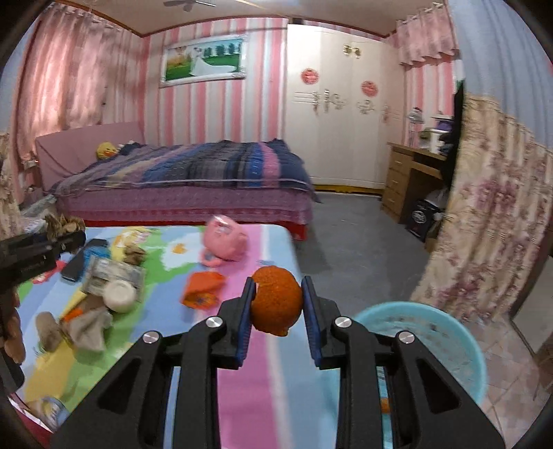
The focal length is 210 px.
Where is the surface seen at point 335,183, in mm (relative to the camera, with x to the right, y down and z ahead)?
(727, -546, 2572)

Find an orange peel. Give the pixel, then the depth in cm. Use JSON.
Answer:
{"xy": [275, 305], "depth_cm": 10.7}

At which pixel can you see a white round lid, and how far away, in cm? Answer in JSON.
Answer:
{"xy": [120, 295], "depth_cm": 26.5}

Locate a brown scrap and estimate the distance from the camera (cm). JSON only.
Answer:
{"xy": [133, 254], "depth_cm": 35.3}

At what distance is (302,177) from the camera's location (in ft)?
3.751

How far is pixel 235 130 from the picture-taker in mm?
2788

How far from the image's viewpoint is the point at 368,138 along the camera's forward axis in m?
2.319

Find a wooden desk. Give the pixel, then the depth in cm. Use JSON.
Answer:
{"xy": [411, 172], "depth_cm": 159.7}

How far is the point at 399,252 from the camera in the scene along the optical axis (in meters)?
1.371

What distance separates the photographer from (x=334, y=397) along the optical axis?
0.168 meters

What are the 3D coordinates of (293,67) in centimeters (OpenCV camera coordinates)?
(18.0, -181.8, 193.3)

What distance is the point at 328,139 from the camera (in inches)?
91.66

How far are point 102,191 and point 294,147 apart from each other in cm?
201.4

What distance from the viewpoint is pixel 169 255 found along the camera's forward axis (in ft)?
1.359

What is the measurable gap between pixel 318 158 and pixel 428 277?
2070 millimetres

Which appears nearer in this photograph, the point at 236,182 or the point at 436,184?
the point at 236,182

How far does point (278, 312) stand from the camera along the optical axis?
0.106m

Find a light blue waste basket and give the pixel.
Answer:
(446, 341)

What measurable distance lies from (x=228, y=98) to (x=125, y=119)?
162.9 cm

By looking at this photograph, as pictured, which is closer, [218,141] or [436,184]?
[436,184]

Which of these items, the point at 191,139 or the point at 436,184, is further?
the point at 191,139

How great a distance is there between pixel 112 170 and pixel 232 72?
218.3cm

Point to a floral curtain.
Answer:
(490,225)
